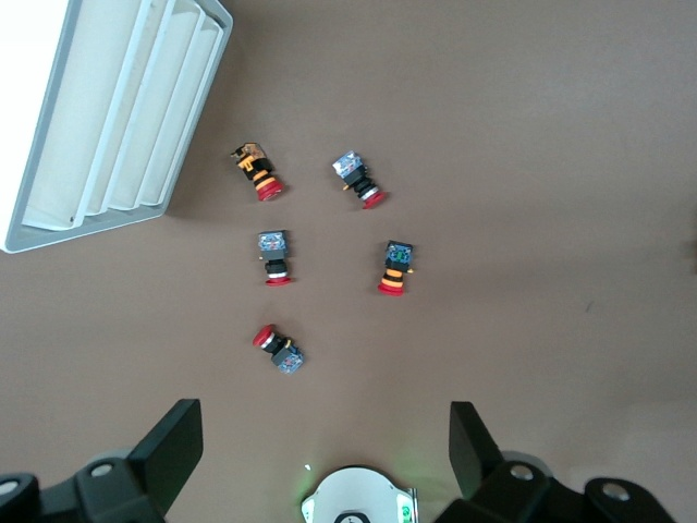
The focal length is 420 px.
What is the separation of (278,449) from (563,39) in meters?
0.743

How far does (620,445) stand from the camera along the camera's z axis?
69.0 cm

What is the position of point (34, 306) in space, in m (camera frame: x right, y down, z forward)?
(-0.496, 0.063, 0.654)

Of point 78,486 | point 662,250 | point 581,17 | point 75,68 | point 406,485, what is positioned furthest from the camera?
point 406,485

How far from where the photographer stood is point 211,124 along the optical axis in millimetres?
585

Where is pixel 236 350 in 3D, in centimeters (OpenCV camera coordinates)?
(-18.1, 13.2, 66.4)

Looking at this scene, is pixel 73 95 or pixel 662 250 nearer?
pixel 73 95

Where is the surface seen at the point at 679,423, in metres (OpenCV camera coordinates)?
(0.530, 0.255, 0.679)

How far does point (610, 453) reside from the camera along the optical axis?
27.31 inches

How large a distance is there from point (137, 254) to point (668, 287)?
0.796 metres

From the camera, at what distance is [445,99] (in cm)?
57.1

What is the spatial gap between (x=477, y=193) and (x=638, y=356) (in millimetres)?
368

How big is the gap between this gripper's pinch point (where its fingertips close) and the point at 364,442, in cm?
58.2

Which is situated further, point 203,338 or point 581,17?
point 203,338

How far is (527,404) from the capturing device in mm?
676

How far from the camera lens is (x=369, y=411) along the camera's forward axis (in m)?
0.684

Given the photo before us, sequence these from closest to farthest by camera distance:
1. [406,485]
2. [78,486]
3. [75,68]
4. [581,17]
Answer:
[78,486] → [75,68] → [581,17] → [406,485]

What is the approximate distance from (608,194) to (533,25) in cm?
25.3

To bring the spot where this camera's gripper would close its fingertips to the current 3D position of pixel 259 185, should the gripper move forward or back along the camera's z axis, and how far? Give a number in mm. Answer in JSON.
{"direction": "forward", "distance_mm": 406}

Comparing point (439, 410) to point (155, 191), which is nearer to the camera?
point (155, 191)

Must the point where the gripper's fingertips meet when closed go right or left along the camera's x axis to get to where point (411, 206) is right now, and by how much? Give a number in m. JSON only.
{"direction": "right", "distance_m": 0.095}

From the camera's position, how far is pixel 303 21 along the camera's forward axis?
0.552 metres

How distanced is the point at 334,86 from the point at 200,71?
175mm

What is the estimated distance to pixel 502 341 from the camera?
65.1 cm

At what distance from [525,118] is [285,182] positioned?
13.51 inches

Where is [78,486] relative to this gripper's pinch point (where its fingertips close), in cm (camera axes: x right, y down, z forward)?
(-5.6, -0.9, -6.3)

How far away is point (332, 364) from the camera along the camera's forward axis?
0.666 metres
